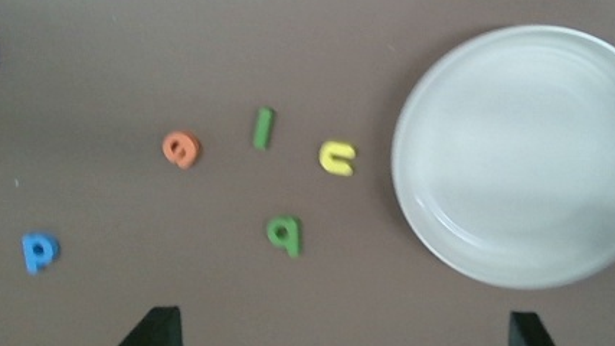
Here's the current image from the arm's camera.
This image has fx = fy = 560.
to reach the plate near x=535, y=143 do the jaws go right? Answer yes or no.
yes

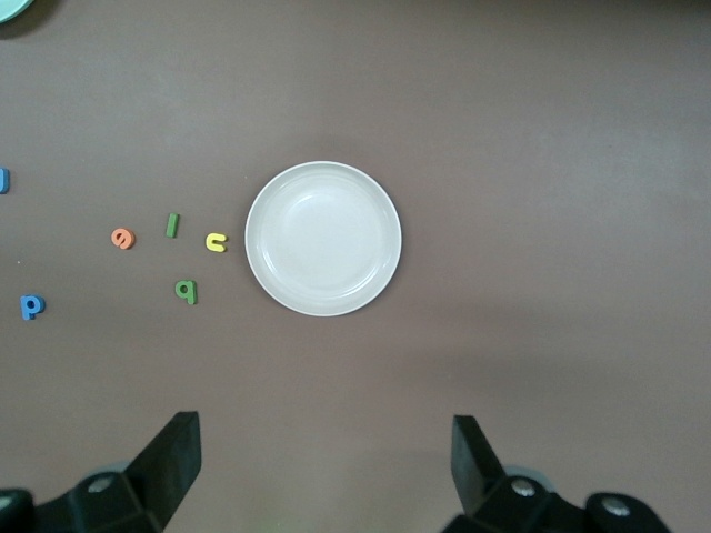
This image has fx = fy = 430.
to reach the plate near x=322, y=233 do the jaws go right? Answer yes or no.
no

